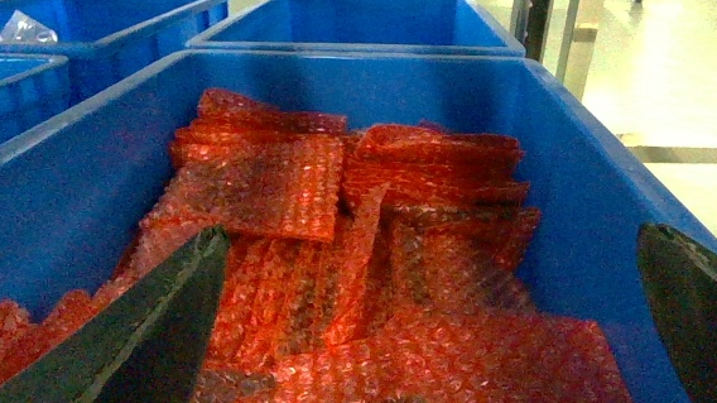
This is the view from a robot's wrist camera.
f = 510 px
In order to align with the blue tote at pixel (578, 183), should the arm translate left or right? Right.
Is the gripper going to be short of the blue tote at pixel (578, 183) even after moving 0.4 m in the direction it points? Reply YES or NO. NO.
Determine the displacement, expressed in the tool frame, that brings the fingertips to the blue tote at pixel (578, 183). Right: 0.109 m, then down: 0.113 m, then forward: 0.179 m.
